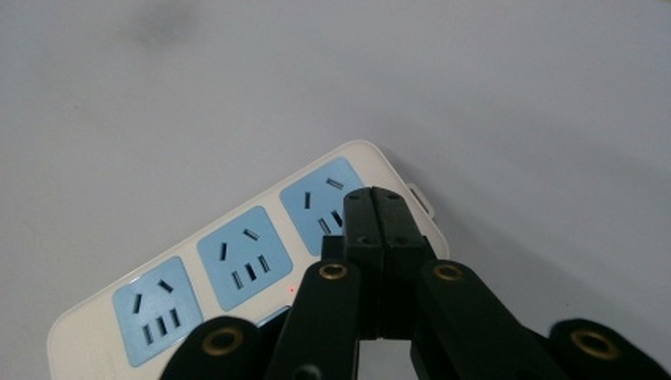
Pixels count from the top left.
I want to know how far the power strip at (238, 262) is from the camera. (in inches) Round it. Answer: Approx. 6 in
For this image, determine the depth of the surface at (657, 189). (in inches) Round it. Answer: Approx. 6 in
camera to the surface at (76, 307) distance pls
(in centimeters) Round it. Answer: Approx. 15 cm
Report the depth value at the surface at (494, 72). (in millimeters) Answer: Approx. 187 mm
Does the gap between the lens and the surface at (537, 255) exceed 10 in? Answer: No
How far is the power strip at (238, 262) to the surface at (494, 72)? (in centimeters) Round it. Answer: Approx. 16 cm
